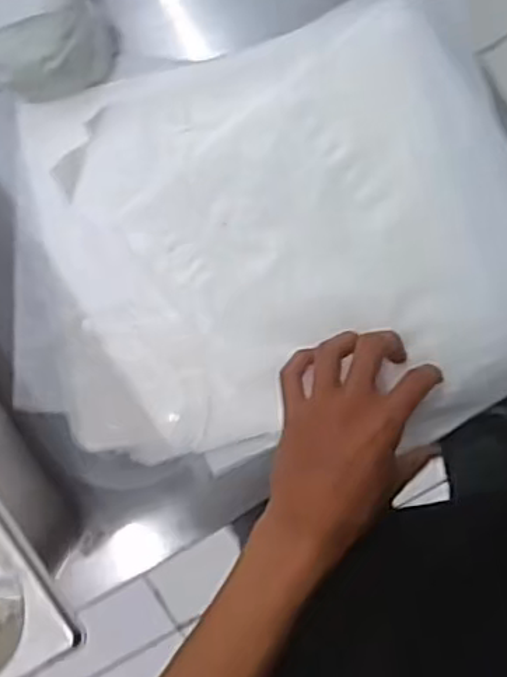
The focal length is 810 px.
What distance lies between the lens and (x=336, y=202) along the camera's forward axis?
1.812ft

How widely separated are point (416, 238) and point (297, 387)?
0.425ft

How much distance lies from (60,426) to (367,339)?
23.4cm

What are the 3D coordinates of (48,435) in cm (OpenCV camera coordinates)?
(-15.0, 7.1, 59.4)

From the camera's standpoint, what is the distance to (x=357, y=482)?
0.483 meters

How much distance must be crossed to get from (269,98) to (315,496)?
26.2 centimetres

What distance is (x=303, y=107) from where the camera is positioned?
54.0 centimetres

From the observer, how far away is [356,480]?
483 mm

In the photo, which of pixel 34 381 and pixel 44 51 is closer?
pixel 44 51

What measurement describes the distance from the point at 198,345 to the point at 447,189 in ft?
0.660

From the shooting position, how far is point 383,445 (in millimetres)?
494

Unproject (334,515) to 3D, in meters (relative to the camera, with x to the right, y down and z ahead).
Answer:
(0.048, 0.104, 0.476)

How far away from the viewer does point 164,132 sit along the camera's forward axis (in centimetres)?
54.9

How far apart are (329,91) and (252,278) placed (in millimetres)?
135

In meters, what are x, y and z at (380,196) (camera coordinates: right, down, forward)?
(0.086, -0.096, 0.547)

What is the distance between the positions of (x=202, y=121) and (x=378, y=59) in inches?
4.82

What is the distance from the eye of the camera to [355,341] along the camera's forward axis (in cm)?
52.3

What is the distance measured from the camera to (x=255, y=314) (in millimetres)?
569

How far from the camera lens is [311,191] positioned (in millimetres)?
552
